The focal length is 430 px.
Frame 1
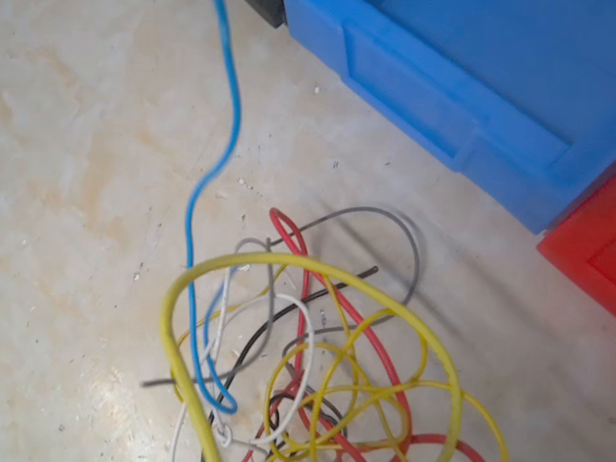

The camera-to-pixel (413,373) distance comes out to 0.206 meters.
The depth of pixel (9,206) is 0.265 meters.
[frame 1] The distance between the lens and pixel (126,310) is 0.232 meters.
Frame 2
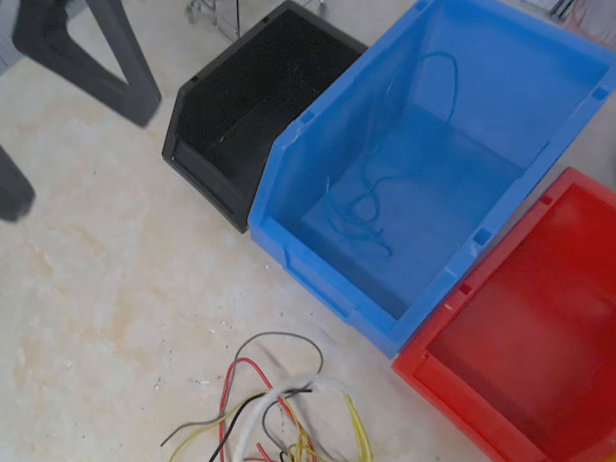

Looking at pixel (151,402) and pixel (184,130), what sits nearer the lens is pixel (151,402).
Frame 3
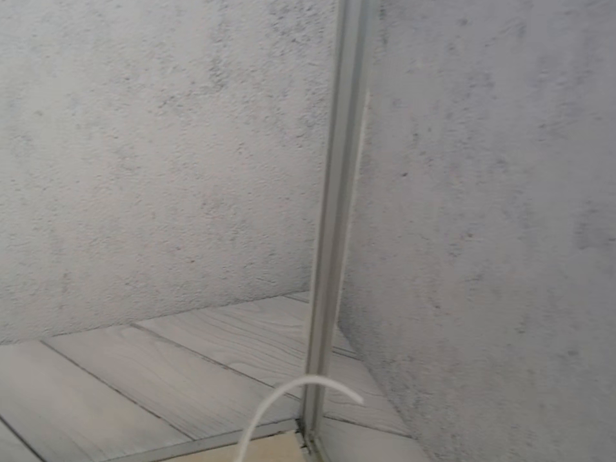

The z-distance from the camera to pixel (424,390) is 0.478 meters.
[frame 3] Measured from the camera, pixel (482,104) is 0.371 meters away.
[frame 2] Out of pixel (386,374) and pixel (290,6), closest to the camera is pixel (386,374).
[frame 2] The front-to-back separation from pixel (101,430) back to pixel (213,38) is 0.200 meters.
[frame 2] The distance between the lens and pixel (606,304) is 0.386 meters.
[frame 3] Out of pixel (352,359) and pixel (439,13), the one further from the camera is pixel (352,359).
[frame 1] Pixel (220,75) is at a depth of 0.273 meters.
